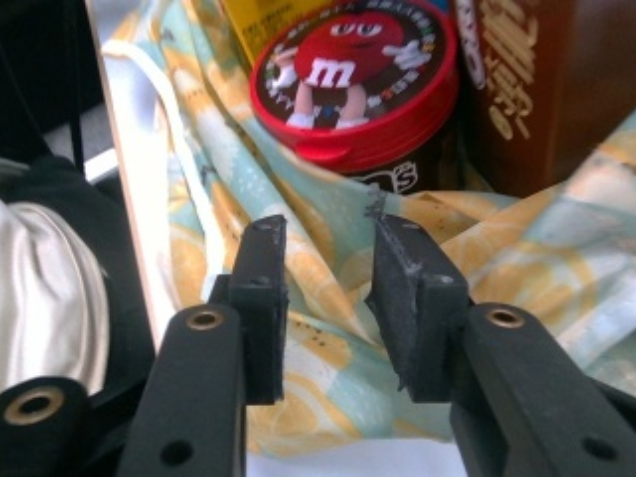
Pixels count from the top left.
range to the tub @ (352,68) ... 126 millimeters
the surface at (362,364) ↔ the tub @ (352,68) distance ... 85 millimeters
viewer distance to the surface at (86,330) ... 229 millimeters
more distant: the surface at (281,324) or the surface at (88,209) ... the surface at (88,209)
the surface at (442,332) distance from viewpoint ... 75 millimeters
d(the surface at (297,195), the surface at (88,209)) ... 233 millimeters
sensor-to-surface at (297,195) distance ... 138 millimeters
